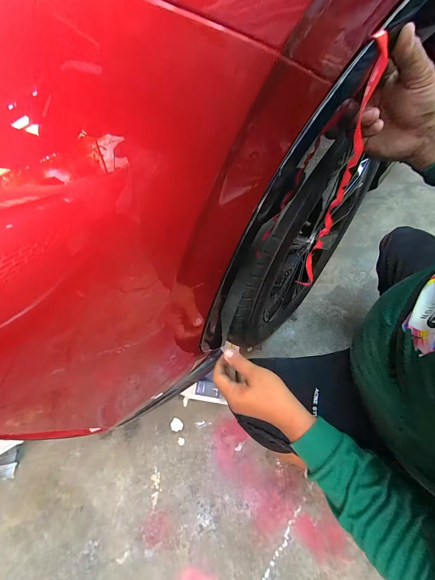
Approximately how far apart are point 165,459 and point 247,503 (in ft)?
0.848

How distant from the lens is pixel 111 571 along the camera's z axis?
0.624 metres

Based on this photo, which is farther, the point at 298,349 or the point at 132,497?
the point at 298,349

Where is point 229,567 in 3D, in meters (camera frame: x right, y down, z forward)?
(0.029, 0.690, 0.626)

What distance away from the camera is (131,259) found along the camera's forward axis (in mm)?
421

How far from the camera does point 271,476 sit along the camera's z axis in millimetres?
718

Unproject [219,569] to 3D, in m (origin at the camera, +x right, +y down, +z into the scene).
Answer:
(0.004, 0.694, 0.624)

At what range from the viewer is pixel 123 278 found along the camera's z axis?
16.84 inches

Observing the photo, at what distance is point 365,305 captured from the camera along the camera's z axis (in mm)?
985

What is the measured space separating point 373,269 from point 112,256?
1.072m

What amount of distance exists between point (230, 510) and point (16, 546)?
576mm

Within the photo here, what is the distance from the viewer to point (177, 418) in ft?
2.671

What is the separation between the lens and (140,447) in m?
0.773

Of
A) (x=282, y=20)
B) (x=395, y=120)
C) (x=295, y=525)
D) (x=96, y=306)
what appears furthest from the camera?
(x=295, y=525)

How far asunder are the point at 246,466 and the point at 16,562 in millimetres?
641

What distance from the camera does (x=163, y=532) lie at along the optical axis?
2.183 feet

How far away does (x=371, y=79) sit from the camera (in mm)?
258

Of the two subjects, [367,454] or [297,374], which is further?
[297,374]

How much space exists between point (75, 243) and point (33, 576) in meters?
0.870

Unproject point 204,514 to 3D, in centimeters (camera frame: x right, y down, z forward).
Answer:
(-3.5, 60.8, 68.0)

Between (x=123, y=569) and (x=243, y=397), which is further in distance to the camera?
(x=123, y=569)

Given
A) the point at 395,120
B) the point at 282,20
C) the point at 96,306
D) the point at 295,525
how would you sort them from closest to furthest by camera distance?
1. the point at 282,20
2. the point at 395,120
3. the point at 96,306
4. the point at 295,525

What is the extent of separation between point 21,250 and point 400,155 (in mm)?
528
